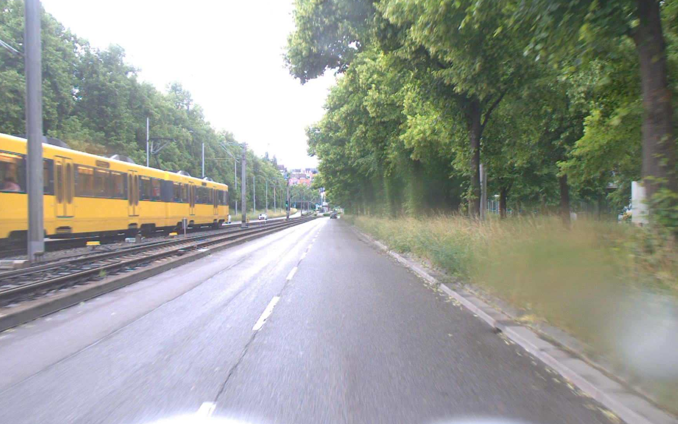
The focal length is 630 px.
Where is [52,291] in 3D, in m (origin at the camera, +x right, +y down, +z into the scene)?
(-4.97, 1.32, 11.05)

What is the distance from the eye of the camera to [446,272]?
514 inches

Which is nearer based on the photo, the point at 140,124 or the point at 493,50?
the point at 493,50

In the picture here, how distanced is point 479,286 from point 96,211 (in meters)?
19.0

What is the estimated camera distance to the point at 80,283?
12292 millimetres

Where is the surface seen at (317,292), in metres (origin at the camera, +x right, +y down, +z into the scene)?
(-0.40, 1.42, 11.71)

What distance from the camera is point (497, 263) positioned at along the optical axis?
11.2 meters

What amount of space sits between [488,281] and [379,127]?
66.9 feet

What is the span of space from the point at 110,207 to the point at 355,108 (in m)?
11.2

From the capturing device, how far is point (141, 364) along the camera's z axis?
20.2 feet

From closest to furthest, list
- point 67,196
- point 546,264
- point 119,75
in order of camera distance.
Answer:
point 546,264 → point 67,196 → point 119,75

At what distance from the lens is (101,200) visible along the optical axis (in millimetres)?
25945

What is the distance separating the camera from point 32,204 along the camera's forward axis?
699 inches

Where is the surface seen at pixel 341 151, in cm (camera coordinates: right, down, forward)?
(22, -436, 4730)

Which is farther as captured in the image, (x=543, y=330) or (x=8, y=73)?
(x=8, y=73)

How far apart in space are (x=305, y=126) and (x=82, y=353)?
43.0 m

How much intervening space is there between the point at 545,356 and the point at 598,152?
15.5m

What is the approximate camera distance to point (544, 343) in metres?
6.87

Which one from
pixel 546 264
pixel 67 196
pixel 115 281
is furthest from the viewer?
pixel 67 196

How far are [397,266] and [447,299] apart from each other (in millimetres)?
6632

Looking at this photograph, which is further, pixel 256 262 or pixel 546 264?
pixel 256 262

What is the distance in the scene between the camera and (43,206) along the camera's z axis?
17.7 metres

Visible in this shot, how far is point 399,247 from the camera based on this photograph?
2209 cm
